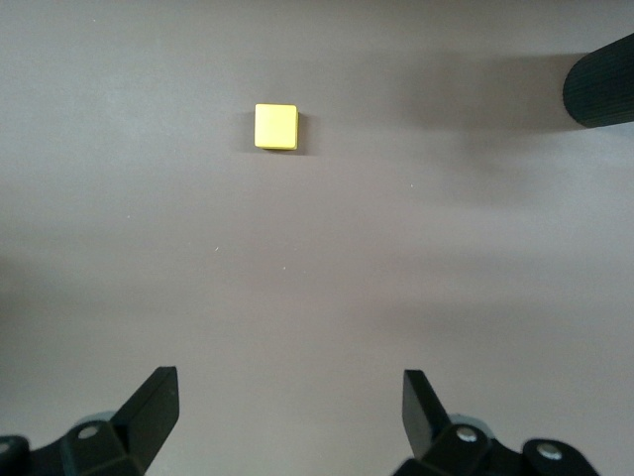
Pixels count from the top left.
Query: Which way is the block, left or right of the gripper jaws?
Result: left
Query: To get the block straight ahead of the gripper, up or down in its camera view?
Result: up
